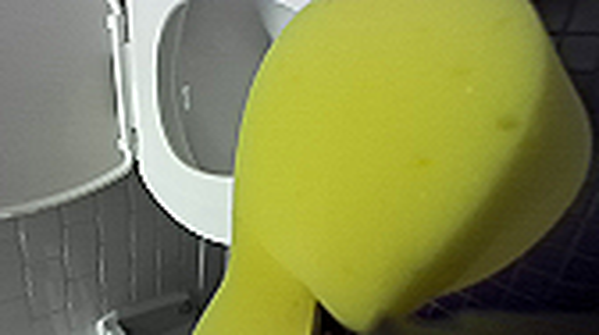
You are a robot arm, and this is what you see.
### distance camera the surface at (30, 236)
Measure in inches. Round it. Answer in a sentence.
Relative to the camera, the surface at (30, 236) sits at a depth of 28 in.

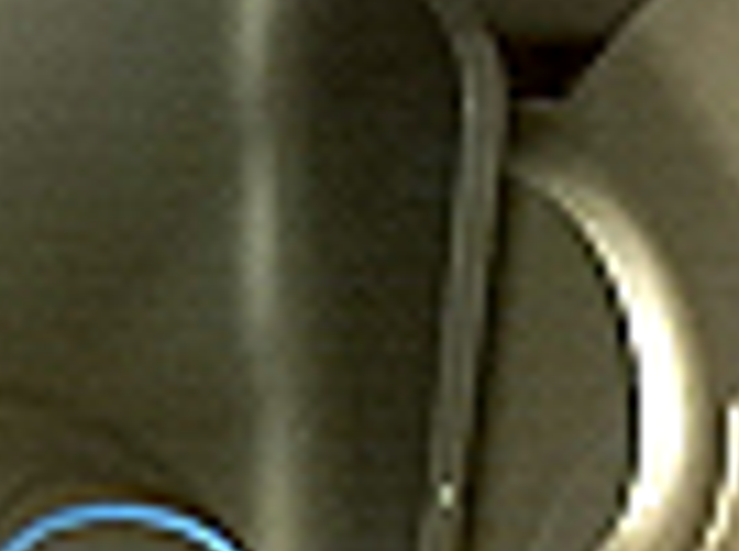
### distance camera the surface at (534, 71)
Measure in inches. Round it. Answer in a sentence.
Relative to the camera, the surface at (534, 71) sits at a depth of 13 in.

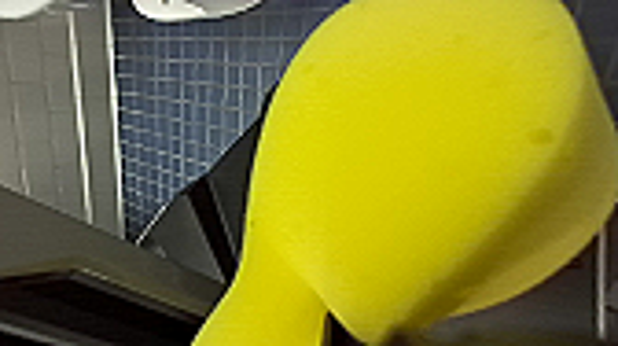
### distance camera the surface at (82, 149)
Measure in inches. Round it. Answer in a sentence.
Relative to the camera, the surface at (82, 149) sits at a depth of 40 in.

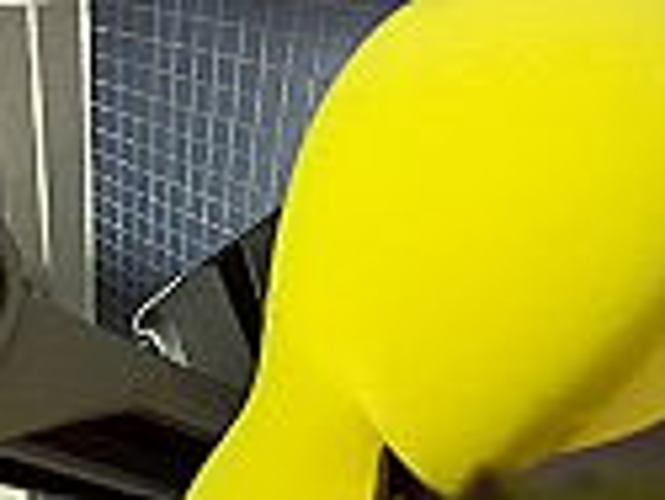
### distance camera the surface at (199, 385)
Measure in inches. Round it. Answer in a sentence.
Relative to the camera, the surface at (199, 385) sits at a depth of 11 in.

